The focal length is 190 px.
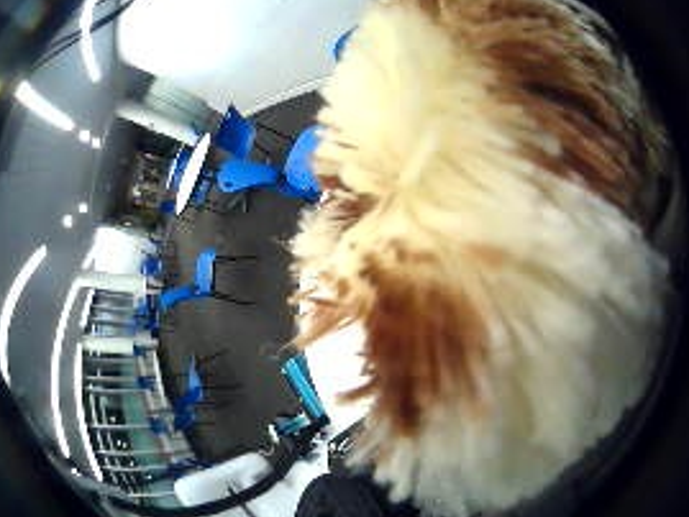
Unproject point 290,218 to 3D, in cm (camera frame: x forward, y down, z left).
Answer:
(182.8, -39.1, 53.0)

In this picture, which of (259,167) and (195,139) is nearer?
(259,167)

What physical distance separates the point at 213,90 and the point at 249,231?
121.91 inches

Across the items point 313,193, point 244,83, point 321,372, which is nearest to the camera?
point 321,372

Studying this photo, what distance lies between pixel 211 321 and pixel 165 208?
265.9cm

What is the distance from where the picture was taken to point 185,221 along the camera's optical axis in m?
3.81

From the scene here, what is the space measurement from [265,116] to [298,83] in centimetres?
95.1

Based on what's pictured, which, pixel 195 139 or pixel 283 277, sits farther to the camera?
pixel 195 139

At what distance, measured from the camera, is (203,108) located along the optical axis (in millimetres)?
3241

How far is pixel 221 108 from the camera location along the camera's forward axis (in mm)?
2906

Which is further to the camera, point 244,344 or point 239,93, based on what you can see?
point 239,93

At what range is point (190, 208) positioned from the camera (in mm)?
3747

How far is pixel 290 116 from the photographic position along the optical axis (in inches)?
87.23

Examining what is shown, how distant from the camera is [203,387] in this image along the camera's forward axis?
1528mm

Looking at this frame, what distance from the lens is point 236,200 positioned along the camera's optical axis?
2.35 m

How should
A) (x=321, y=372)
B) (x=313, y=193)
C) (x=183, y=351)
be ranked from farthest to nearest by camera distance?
(x=183, y=351) > (x=313, y=193) > (x=321, y=372)

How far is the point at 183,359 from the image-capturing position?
2.92 m

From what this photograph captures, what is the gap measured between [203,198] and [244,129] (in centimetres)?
128.2

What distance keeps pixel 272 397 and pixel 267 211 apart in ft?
6.61

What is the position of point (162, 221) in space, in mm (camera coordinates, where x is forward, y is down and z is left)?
(5286, -1320, 6788)

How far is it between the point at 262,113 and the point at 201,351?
14.100 ft

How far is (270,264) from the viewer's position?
6.133 ft

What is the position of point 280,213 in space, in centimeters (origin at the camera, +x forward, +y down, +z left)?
(191.8, -46.9, 67.1)
